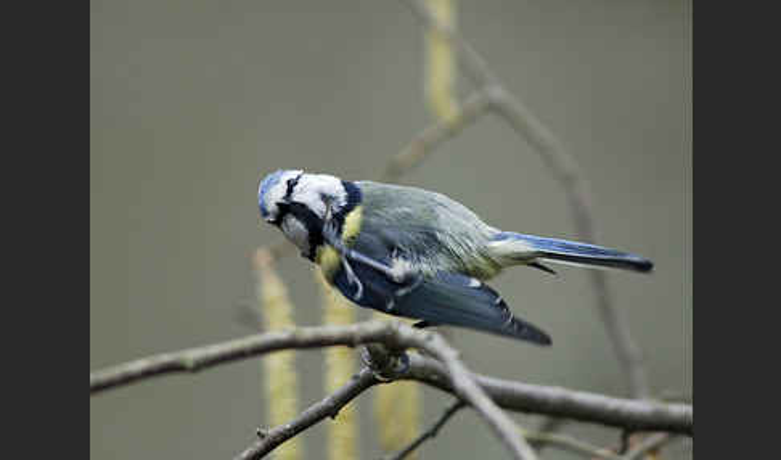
Are the camera and the blue tit separated by more than 90 centimeters?
=> no
How far does the surface at (404, 279) lie from the point of view of this shot?
=> 42.2 centimeters
What's the depth of the surface at (339, 195) in this frame?
=> 42.7 centimeters
What's the 3D distance the surface at (339, 195) to the blue tit near (417, 248)?
=> 2.7 centimeters
Estimate depth: the surface at (402, 221).
=> 42.9 centimeters
In this picture, how far from the camera is the surface at (343, 262)?
=> 42.3 centimeters
